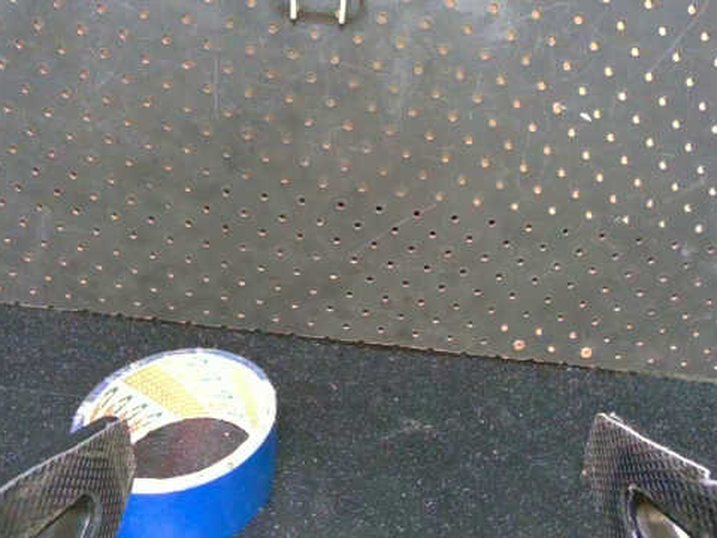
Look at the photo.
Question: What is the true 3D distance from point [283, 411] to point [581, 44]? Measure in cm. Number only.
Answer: 29.2

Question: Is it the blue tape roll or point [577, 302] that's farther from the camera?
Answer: point [577, 302]

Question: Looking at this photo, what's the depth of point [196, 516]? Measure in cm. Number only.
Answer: 20.4

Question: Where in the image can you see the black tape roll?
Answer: no black tape roll in view

